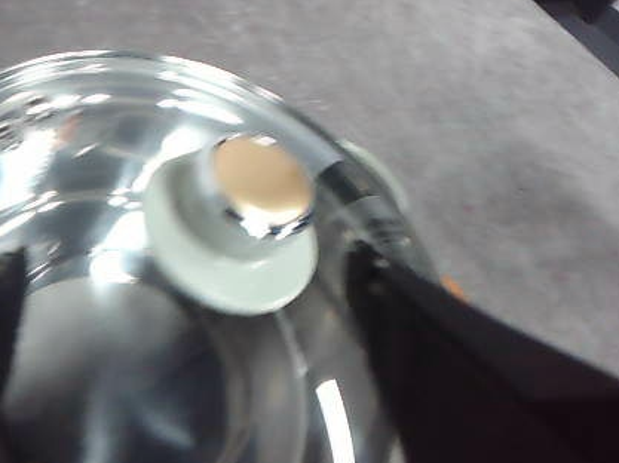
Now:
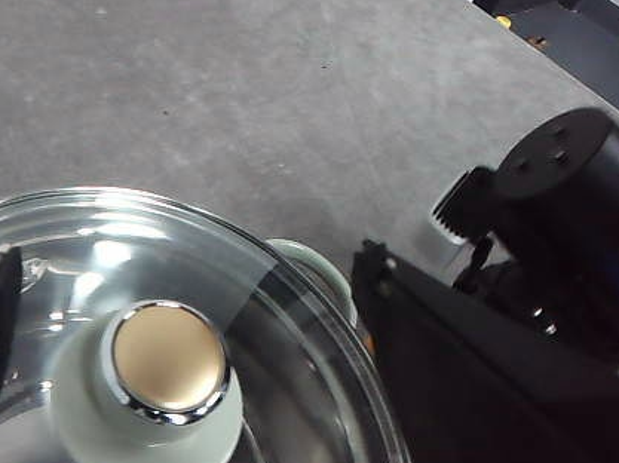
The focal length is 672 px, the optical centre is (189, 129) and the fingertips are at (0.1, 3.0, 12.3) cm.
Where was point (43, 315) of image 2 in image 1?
[89, 191]
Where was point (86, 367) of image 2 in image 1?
[177, 189]
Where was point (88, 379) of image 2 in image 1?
[178, 200]
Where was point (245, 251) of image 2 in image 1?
[310, 144]
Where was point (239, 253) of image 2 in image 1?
[303, 144]
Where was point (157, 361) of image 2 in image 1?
[253, 179]
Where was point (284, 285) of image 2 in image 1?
[345, 182]
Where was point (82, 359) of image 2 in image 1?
[173, 182]
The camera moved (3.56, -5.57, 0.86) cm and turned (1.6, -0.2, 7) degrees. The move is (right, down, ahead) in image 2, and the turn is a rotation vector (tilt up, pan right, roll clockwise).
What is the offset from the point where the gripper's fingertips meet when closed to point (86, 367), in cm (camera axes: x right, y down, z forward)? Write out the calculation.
In image 1: (177, 189)
Lens distortion: small
Corrected for the turn = (177, 189) rotated by (-1.6, 0.2, -7) degrees = (188, 209)
Parallax in y = 209 - 367 = -158 px
Pixels from centre = 209 - 129 = 80 px
Depth = (focal length × move down - pixels from centre × move ahead) / parallax = (672 × (-5.57) - 80 × 0.86) / (-158) = (-3743.04 - 68.8) / (-158) = -3811.84 / (-158) = 24.1 cm
Right of the camera = (x - centre x) × depth / focal length = (86 - 189) × 24.1 / 672 = -3.7 cm
Down from the camera = (y - centre y) × depth / focal length = (367 - 129) × 24.1 / 672 = 8.5 cm
From the fingertips = (right, down, depth) - fingertips = (-3.7, 8.5, 24.1) - (0.1, 3.0, 12.3) = (-3.8, 5.5, 11.8) cm
Would the fingertips close on that exact spot? no
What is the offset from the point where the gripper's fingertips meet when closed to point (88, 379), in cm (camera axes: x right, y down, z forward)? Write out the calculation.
In image 1: (178, 200)
Lens distortion: small
Corrected for the turn = (178, 200) rotated by (-1.6, 0.2, -7) degrees = (190, 220)
Parallax in y = 220 - 379 = -159 px
Pixels from centre = 220 - 129 = 91 px
Depth = (focal length × move down - pixels from centre × move ahead) / parallax = (672 × (-5.57) - 91 × 0.86) / (-159) = (-3743.04 - 78.26) / (-159) = -3821.3 / (-159) = 24.0 cm
Right of the camera = (x - centre x) × depth / focal length = (88 - 189) × 24.0 / 672 = -3.6 cm
Down from the camera = (y - centre y) × depth / focal length = (379 - 129) × 24.0 / 672 = 8.9 cm
From the fingertips = (right, down, depth) - fingertips = (-3.6, 8.9, 24.0) - (0.1, 3.0, 12.3) = (-3.7, 5.9, 11.7) cm
Would the fingertips close on that exact spot? no
